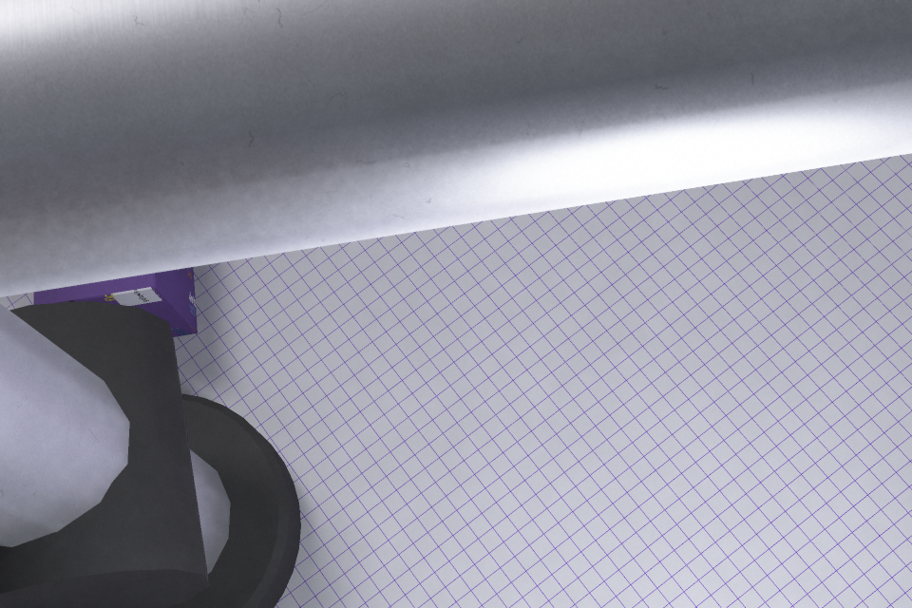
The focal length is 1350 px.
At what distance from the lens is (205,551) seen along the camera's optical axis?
2.125 ft

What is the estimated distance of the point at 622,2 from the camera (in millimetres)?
276

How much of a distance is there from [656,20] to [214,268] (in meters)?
0.517

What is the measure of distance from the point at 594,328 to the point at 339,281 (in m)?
0.143

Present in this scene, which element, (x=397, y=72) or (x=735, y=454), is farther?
(x=735, y=454)

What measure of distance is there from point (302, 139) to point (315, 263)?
478 millimetres

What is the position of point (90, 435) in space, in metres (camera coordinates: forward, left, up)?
(0.501, 0.135, -0.049)

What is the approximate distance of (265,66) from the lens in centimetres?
27.2

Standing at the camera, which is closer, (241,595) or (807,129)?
(807,129)

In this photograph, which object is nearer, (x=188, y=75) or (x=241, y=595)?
(x=188, y=75)

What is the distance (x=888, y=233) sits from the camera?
2.361 ft

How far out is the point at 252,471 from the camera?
0.680 metres

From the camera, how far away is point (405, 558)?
691 millimetres

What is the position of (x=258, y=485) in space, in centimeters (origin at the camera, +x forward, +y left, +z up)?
(67.7, 9.9, -9.1)

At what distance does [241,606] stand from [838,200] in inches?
14.88

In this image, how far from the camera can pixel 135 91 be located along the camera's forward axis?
0.271 m

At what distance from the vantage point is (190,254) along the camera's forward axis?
0.300 m

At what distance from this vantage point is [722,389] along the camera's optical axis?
0.701 meters

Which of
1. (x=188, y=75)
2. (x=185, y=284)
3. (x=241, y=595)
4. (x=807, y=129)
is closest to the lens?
(x=188, y=75)

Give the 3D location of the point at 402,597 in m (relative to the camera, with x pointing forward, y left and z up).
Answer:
(0.685, 0.027, -0.149)

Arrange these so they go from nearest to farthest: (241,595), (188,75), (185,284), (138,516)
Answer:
(188,75) < (138,516) < (241,595) < (185,284)

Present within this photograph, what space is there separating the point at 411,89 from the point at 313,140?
0.023 m

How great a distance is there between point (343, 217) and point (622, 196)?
2.63 inches
